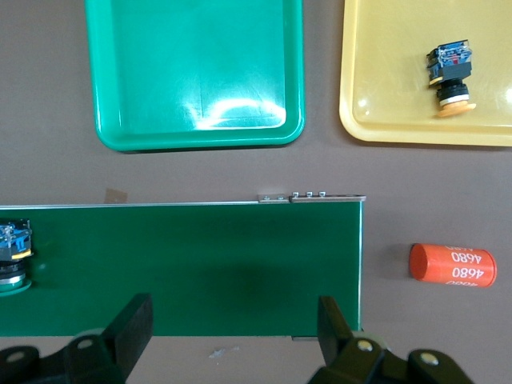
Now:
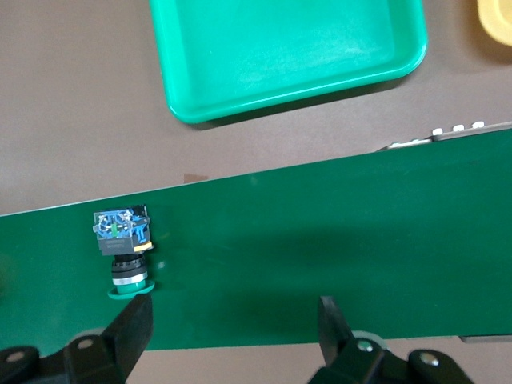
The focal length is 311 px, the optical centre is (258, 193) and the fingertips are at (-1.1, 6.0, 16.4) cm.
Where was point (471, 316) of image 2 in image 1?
[300, 323]
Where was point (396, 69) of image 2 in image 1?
[281, 137]
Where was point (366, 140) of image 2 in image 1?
[256, 183]
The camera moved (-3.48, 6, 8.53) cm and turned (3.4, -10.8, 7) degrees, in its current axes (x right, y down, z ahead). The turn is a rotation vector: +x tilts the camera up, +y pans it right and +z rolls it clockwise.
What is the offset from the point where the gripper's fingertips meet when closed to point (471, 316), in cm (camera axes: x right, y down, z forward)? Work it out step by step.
Same point in image 1: (300, 323)
Lens distortion: small
Corrected for the turn = (300, 323) rotated by (-3.4, 10.8, -7) degrees = (382, 342)
Shift in x = 382 - 471 = -89 px
Pixels from centre = 382 - 258 = 124 px
Depth = (focal length * move right - pixels from centre * move ahead) / shift = (311 * (-3.48) - 124 * 8.53) / (-89) = (-1082.28 - 1057.72) / (-89) = -2140 / (-89) = 24.0 cm
Right of the camera ~ 16.7 cm
Down from the camera ~ 9.6 cm
From the fingertips = (right, down, depth) - fingertips = (16.7, 9.6, 24.0) - (-1.1, 6.0, 16.4) = (17.8, 3.6, 7.6) cm
Is that point where the fingertips would close? no
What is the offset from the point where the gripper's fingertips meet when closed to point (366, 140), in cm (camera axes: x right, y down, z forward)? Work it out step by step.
Same point in image 1: (256, 183)
Lens distortion: small
Corrected for the turn = (256, 183) rotated by (-3.4, 10.8, -7) degrees = (315, 198)
Shift in y = 198 - 140 = 58 px
Pixels from centre = 198 - 193 = 5 px
Depth = (focal length * move down - pixels from centre * move ahead) / shift = (311 * 6 - 5 * 8.53) / 58 = (1866 - 42.65) / 58 = 1823.35 / 58 = 31.4 cm
Right of the camera = (x - centre x) * depth / focal length = (366 - 258) * 31.4 / 311 = 10.9 cm
Down from the camera = (y - centre y) * depth / focal length = (140 - 193) * 31.4 / 311 = -5.4 cm
From the fingertips = (right, down, depth) - fingertips = (10.9, -5.4, 31.4) - (-1.1, 6.0, 16.4) = (12.0, -11.4, 15.0) cm
Is that point where the fingertips would close? no
